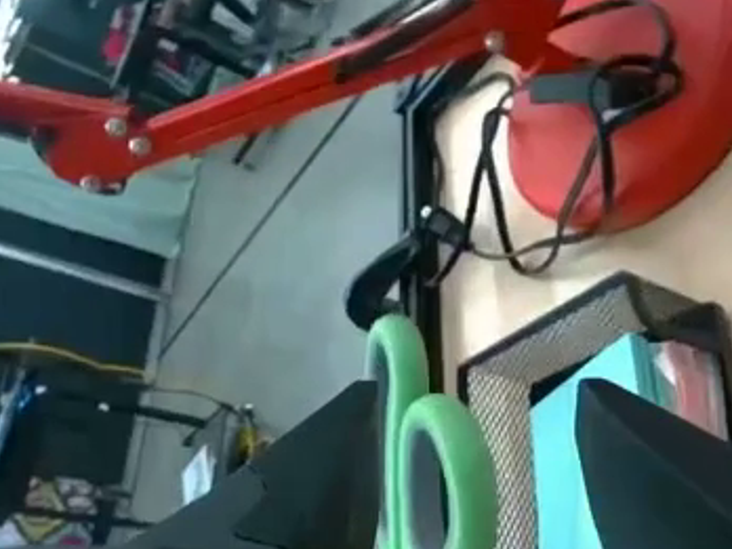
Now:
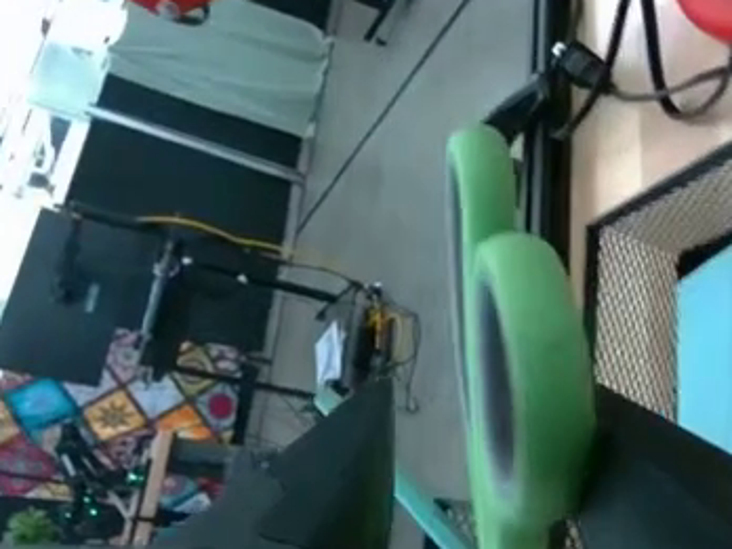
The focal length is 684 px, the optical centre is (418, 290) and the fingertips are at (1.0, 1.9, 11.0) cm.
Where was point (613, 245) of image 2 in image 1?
[479, 380]
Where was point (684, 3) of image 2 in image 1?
[521, 187]
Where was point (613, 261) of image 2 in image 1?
[480, 393]
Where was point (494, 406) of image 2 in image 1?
[415, 516]
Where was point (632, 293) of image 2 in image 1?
[496, 418]
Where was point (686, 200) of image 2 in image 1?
[531, 347]
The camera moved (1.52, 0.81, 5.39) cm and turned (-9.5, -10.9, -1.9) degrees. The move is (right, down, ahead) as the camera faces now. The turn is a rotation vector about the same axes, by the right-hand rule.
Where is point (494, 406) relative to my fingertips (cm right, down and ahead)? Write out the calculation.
Match in image 1: (415, 516)
Lens distortion: small
Corrected for the turn = (415, 516) rotated by (9.5, 10.9, 1.9) degrees = (539, 400)
Parallax in x = 539 − 494 = 45 px
Pixels from centre = 539 − 418 = 121 px
Depth = (focal length × move right − pixels from centre × move ahead) / parallax = (684 × 1.52 − 121 × 5.39) / 45 = (1039.68 − 652.19) / 45 = 387.49 / 45 = 8.6 cm
Right of the camera = (x − centre x) × depth / focal length = (494 − 418) × 8.6 / 684 = 1.0 cm
Down from the camera = (y − centre y) × depth / focal length = (406 − 290) × 8.6 / 684 = 1.5 cm
Offset = (right, down, depth) − fingertips = (1.0, 1.5, 8.6) − (1.0, 1.9, 11.0) = (0.0, -0.4, -2.4) cm
Is that point where the fingertips would close? maybe
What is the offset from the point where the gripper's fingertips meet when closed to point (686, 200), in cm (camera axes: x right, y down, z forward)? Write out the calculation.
Match in image 1: (531, 347)
Lens distortion: small
Corrected for the turn = (531, 347) rotated by (9.5, 10.9, 1.9) degrees = (671, 239)
Parallax in y = 239 − 200 = 39 px
Pixels from centre = 239 − 290 = -51 px
Depth = (focal length × move down − pixels from centre × move ahead) / parallax = (684 × 0.81 − (-51) × 5.39) / 39 = (554.04 − (-274.89)) / 39 = 828.93 / 39 = 21.3 cm
Right of the camera = (x − centre x) × depth / focal length = (686 − 418) × 21.3 / 684 = 8.3 cm
Down from the camera = (y − centre y) × depth / focal length = (200 − 290) × 21.3 / 684 = -2.8 cm
Offset = (right, down, depth) − fingertips = (8.3, -2.8, 21.3) − (1.0, 1.9, 11.0) = (7.3, -4.7, 10.3) cm
Is that point where the fingertips would close? no
